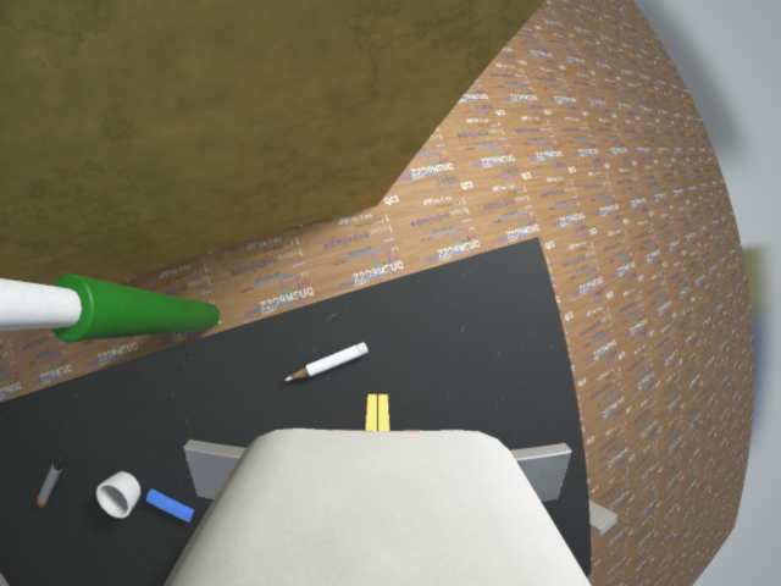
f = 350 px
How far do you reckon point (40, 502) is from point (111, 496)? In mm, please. 168
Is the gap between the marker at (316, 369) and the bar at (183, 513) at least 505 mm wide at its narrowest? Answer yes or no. no
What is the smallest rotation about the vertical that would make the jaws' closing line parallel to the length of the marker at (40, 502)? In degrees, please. 51
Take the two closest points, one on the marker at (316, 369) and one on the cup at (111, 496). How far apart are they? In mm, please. 270
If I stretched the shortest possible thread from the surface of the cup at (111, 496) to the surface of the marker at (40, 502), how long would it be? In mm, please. 89
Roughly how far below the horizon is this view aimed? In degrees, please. 74
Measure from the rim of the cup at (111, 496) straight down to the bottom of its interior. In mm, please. 44
